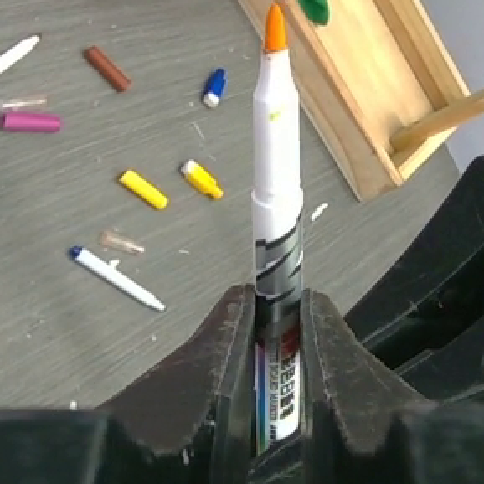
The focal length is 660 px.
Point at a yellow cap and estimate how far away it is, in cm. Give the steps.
Pixel: (131, 178)
Endpoints: (122, 173), (165, 205)
Span in the image = √((165 - 122)² + (205 - 173)²) = 54 px
Physical span ≈ 4.2 cm
Depth = focal length × physical span / span in the image = 660 × 4.2 / 54 = 51.3 cm
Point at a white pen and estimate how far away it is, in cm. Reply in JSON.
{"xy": [22, 49], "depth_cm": 48.1}
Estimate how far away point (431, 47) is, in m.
0.807
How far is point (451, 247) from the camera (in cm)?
18.5
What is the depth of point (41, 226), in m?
0.460
